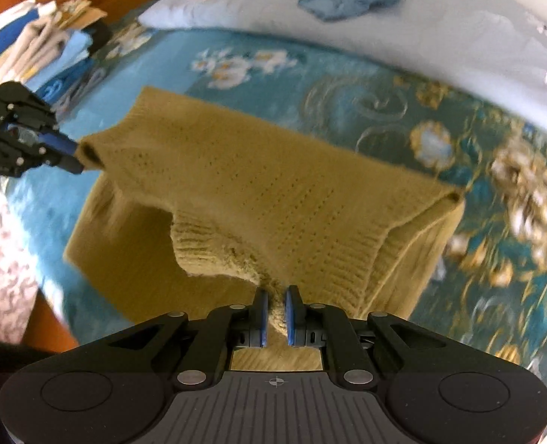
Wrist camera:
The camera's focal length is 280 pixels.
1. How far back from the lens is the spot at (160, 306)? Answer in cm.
27.8
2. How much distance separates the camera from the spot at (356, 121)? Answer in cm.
36.3
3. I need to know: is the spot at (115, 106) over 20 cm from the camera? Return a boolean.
true
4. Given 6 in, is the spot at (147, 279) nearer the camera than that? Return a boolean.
false
